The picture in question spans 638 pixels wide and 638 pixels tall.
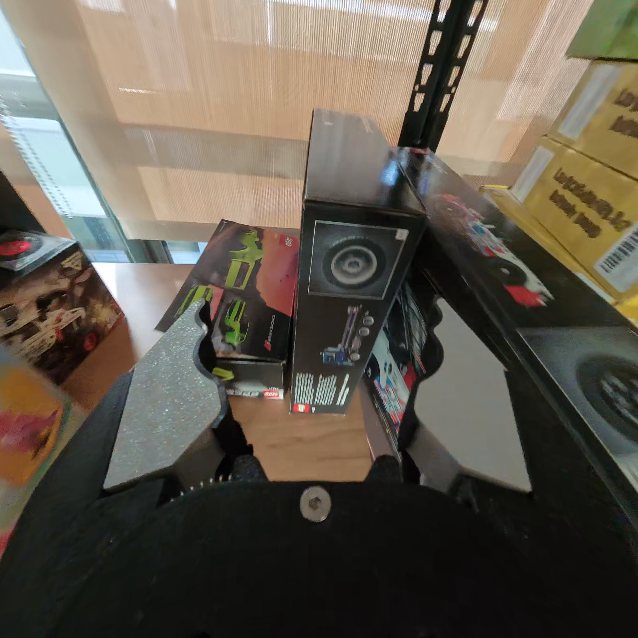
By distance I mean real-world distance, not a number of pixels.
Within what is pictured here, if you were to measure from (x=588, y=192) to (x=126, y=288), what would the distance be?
66.0 cm

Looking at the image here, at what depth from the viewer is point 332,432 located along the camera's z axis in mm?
343

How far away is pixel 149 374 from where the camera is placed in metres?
0.081

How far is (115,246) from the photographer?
0.603 m

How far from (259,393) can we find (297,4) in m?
0.515

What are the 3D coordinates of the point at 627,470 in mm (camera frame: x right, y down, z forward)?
(97, 47, 84)

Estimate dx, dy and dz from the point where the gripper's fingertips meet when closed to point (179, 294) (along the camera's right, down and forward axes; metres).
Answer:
(-0.168, -0.014, 0.169)

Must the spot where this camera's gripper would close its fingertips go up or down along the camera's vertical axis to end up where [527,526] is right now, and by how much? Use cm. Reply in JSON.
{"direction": "down", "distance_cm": 5.4}

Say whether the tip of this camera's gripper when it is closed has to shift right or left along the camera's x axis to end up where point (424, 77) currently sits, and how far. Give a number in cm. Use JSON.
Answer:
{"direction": "right", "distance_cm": 14.9}

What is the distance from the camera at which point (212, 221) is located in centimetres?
57.1

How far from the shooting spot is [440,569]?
0.138 feet

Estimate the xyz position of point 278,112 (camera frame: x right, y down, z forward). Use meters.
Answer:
(-0.065, -0.337, 0.437)

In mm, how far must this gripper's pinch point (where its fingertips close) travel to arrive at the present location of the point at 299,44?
439

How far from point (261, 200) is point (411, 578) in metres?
0.590

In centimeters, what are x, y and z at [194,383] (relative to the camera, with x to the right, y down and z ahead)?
(-3.6, 1.9, 7.9)

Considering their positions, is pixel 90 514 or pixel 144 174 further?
pixel 144 174

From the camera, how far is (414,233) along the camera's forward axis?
0.164m

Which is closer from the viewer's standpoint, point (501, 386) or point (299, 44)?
point (501, 386)

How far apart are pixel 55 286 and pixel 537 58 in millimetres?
735

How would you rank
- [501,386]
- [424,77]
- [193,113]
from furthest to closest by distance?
[193,113] > [424,77] > [501,386]

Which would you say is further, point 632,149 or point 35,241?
point 35,241

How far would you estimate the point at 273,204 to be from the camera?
550 millimetres

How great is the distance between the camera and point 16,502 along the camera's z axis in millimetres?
152

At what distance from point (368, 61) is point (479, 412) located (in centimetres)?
51.9

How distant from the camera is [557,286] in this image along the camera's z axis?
147 millimetres

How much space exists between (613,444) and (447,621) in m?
0.095

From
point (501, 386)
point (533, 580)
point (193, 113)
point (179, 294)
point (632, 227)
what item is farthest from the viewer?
point (193, 113)
